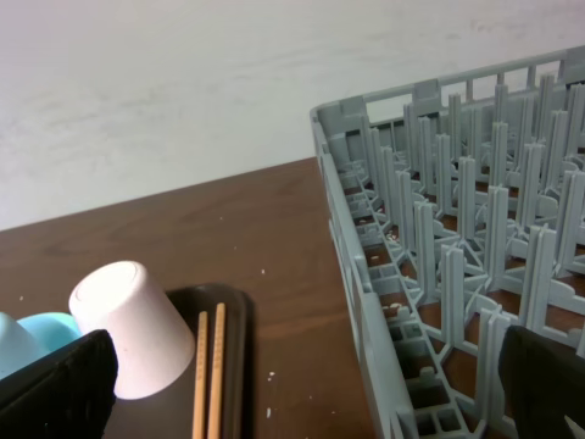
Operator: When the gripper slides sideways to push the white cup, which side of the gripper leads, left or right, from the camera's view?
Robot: left
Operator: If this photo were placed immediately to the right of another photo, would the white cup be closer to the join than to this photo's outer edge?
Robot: yes
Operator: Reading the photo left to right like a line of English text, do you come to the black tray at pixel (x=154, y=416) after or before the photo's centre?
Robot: before
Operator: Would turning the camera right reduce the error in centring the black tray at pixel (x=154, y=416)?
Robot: no
